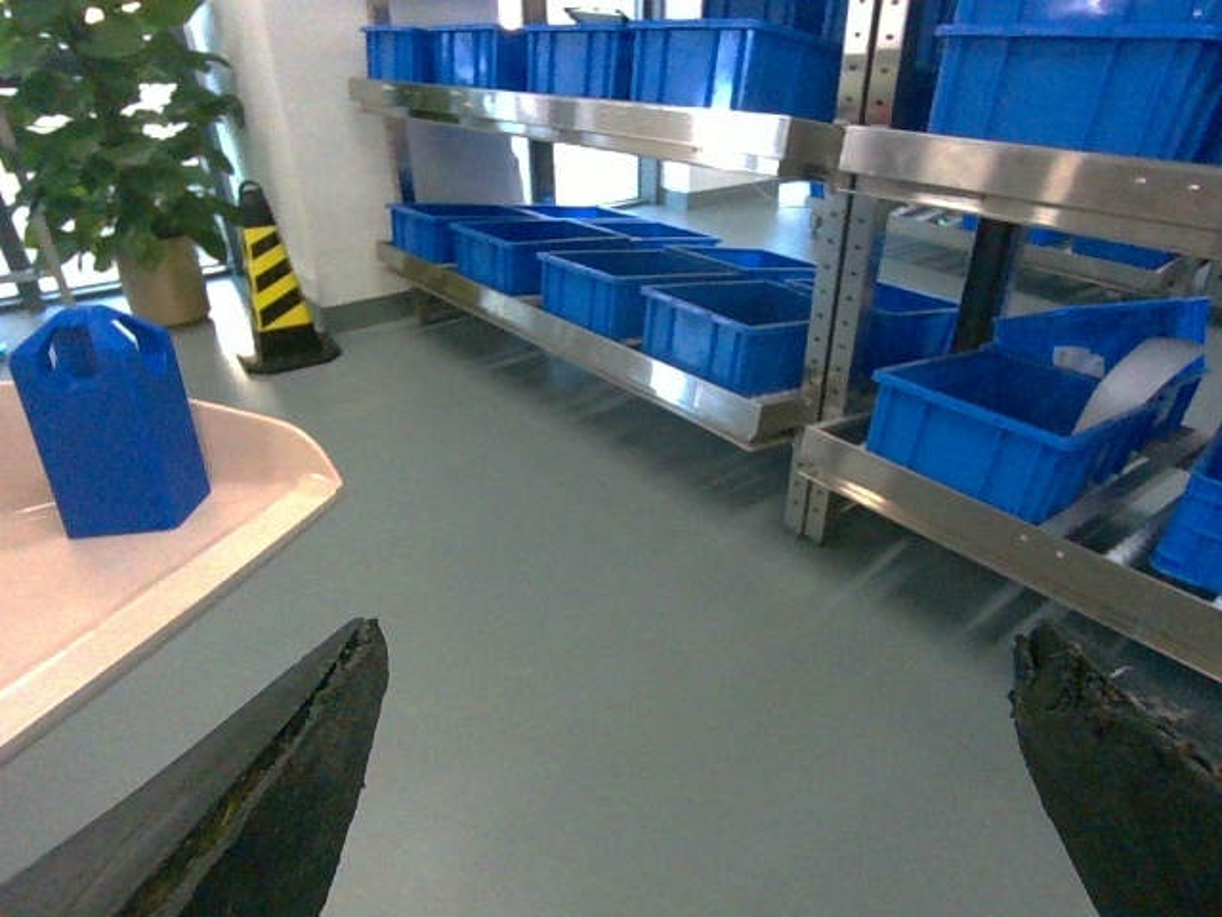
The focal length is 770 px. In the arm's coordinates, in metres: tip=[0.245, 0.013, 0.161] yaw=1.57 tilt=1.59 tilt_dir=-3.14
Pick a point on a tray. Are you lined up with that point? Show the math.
Tray: pixel (117, 554)
Where the gripper would land if lowered straight down: below the picture
Error right in the picture ≈ -0.205 m
Error up in the picture ≈ 0.156 m
Picture right, in the arm's axes = (cos(yaw), sin(yaw)) = (cos(1.57), sin(1.57)) = (0.001, 1.000)
Picture up, in the arm's axes = (-sin(yaw), cos(yaw)) = (-1.000, 0.001)
Move = error right × picture right + error up × picture up = -0.205 × (0.001, 1.000) + 0.156 × (-1.000, 0.001) = (-0.156, -0.205) m
Goal = tip + move = (0.245, 0.013) + (-0.156, -0.205) = (0.089, -0.192) m
Length of the move = √((-0.156)² + (-0.205)²) = 0.258 m
Lined up (within 0.02 m)? 0.258 ≥ 0.02, so no
